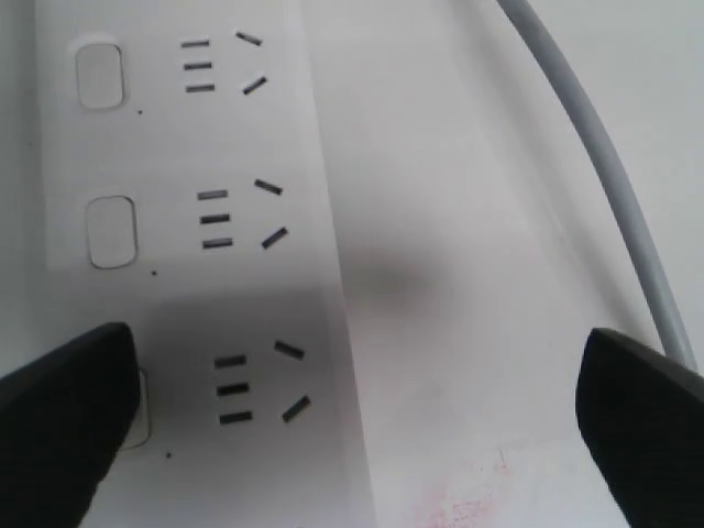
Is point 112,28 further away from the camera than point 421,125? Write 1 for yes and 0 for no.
0
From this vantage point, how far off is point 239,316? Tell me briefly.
13.4 cm.
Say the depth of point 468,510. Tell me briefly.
That's 15.9 cm.
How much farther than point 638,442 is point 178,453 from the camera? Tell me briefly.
About 2.7 cm.
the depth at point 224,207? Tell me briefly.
About 13.9 cm from the camera.
